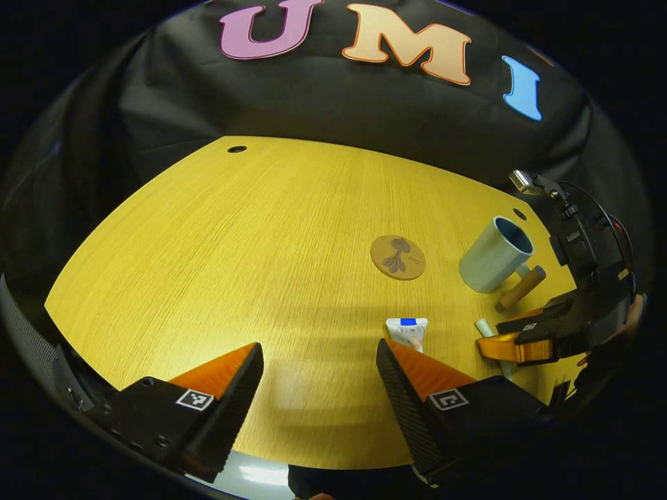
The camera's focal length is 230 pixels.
Q1. In this image, is the point at (173, 400) over 2 cm away from the camera? Answer yes or no.
A1. yes

Q2. Depth reading at the point at (381, 274)? Tell me briefly.
A2. Its depth is about 28.0 cm.

Q3. depth from camera for the point at (179, 253)
Tell me briefly.
A3. About 25.4 cm.

Q4. What's the camera depth reading for the point at (381, 276)? Tell me briefly.
A4. I'd say 27.8 cm.

Q5. Is the point at (158, 201) farther from the camera than the point at (256, 378), or is it the other way around? Tell me briefly.
A5. My answer is the point at (158, 201).

Q6. How much distance separates the camera from the point at (169, 374)? Tell me briefly.
A6. Approximately 14.3 cm.

Q7. Judging from the image, how far is the point at (173, 400) from the point at (169, 374)? Tell me briefly.
A7. About 15.6 cm apart.

